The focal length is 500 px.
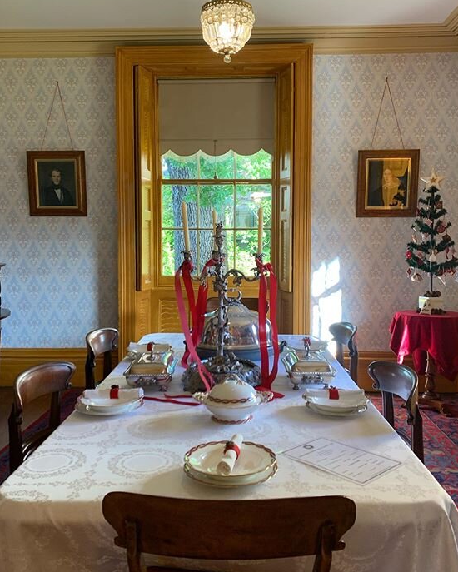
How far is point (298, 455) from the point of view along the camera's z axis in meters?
1.46

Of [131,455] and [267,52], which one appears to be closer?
[131,455]

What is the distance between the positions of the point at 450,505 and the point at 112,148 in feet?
13.9

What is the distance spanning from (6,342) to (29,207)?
1.32 metres

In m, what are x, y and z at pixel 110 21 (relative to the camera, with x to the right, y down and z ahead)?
(-1.01, -2.26, 4.29)

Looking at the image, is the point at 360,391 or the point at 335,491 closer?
the point at 335,491

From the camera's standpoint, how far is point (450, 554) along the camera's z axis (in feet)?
3.74

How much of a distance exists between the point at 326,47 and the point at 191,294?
3.41 m

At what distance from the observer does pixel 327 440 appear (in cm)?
158

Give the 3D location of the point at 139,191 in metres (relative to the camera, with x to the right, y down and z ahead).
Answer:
(-0.80, -0.84, 4.51)

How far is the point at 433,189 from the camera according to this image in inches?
166

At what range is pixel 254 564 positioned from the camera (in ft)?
4.05

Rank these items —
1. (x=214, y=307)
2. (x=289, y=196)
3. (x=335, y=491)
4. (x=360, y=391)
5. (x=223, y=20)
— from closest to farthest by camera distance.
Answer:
(x=335, y=491)
(x=360, y=391)
(x=223, y=20)
(x=214, y=307)
(x=289, y=196)

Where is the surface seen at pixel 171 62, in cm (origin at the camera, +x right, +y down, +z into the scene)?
(-52, -200, 453)

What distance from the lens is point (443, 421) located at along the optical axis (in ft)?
12.8

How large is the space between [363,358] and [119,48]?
358 centimetres

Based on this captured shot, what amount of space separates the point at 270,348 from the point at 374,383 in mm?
533

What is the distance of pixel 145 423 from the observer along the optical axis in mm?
1731

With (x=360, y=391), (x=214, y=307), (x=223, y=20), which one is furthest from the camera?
(x=214, y=307)

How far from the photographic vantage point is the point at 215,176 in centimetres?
485

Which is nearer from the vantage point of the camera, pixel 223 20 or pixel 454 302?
pixel 223 20

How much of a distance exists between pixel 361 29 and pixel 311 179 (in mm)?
1364

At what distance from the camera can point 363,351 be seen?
4749mm
